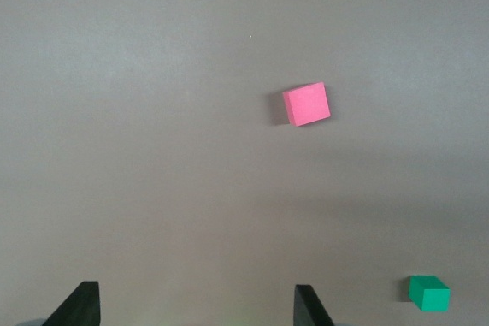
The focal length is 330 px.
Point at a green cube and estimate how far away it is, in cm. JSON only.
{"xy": [429, 293], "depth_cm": 63.3}
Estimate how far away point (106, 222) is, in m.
0.681
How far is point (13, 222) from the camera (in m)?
0.690
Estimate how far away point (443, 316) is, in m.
0.699
